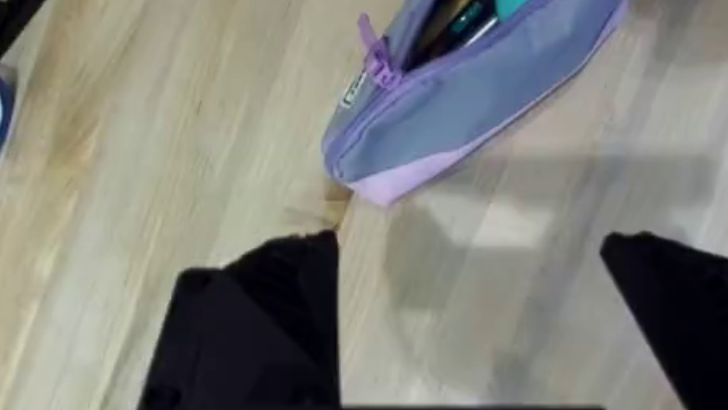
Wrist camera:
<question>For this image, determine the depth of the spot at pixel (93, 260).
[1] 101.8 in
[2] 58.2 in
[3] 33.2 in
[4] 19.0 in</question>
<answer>[4]</answer>
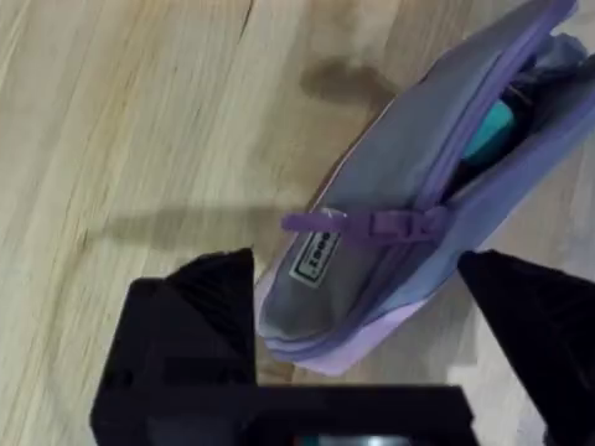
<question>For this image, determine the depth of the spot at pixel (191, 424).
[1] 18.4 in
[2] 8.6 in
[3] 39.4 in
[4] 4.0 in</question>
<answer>[4]</answer>
